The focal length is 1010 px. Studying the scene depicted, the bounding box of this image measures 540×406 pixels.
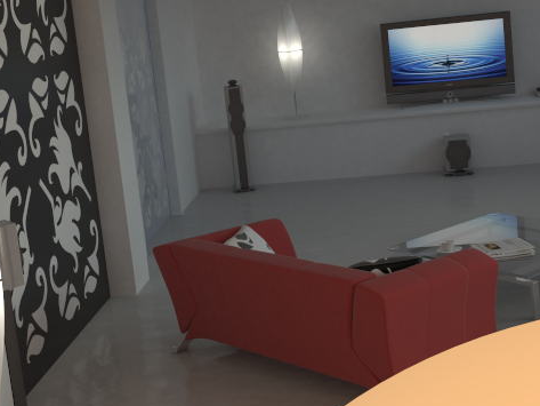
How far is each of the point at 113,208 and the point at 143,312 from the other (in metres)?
0.81

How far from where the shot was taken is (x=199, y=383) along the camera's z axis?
18.8 ft

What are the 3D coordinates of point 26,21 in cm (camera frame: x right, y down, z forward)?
(-150, -112, 615)

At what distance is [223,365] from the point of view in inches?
235

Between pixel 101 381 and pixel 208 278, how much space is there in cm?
91

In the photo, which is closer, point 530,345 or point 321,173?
point 530,345

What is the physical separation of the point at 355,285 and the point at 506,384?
12.1 feet

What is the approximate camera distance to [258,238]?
20.1 feet

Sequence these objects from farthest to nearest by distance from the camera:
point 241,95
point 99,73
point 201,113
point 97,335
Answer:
point 201,113
point 241,95
point 99,73
point 97,335

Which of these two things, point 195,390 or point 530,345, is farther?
point 195,390

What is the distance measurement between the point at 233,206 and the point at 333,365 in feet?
16.4

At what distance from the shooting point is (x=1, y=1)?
577cm

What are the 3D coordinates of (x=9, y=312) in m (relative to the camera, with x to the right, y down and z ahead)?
(-1.33, 0.56, 5.15)

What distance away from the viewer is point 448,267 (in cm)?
509

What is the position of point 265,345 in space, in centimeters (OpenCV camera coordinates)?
(-3, 77, 555)

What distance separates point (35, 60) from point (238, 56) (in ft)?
17.1

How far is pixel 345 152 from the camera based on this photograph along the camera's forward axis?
10.8m

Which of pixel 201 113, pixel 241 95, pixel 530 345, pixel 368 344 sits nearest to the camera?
pixel 530 345

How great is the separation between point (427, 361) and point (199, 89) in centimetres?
1015

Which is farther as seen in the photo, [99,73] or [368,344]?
[99,73]

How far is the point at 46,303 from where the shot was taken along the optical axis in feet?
20.3

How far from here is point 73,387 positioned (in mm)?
5859

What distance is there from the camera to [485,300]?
17.4 feet
